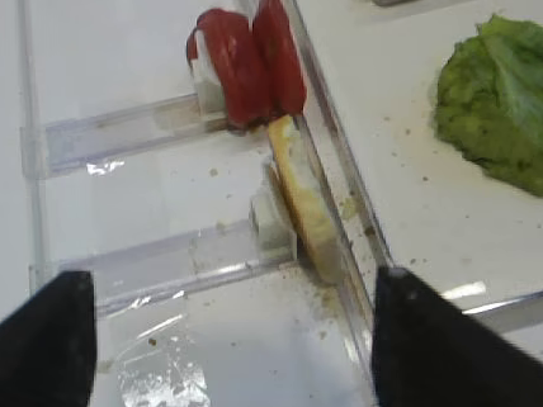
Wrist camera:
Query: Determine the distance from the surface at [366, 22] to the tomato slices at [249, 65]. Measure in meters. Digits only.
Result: 0.123
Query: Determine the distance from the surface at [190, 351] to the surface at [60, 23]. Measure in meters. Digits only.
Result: 0.272
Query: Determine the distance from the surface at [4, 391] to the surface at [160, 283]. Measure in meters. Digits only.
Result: 0.288
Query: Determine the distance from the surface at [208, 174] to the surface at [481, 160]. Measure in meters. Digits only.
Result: 0.167
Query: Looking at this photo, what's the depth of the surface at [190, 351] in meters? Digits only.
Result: 0.344
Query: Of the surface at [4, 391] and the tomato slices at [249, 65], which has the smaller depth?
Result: surface at [4, 391]
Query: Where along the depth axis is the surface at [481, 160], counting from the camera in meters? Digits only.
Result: 0.385
